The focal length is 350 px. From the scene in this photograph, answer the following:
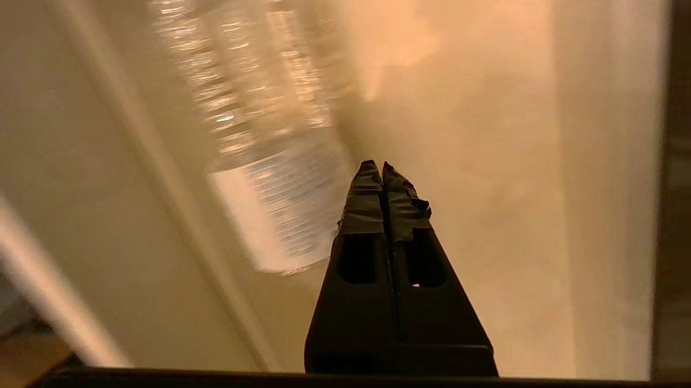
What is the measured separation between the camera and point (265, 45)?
17.4 centimetres

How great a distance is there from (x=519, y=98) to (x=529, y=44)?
27 mm

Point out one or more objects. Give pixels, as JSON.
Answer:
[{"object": "bottle", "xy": [270, 161]}]

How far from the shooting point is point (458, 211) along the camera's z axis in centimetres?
21.3

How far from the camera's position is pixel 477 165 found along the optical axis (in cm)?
20.0

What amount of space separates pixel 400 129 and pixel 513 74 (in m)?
0.06

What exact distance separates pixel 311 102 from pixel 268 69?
27mm

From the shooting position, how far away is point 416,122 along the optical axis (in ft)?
0.63

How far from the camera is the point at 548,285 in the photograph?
0.23 metres

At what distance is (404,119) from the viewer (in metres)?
0.19

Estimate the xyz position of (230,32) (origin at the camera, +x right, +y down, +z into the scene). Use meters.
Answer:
(-0.058, -0.080, 0.170)

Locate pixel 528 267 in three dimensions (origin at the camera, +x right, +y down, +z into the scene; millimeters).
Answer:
(118, 47, 224)

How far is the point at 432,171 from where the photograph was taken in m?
0.20

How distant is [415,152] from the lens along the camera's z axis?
0.654 feet

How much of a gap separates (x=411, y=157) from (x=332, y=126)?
0.158 feet
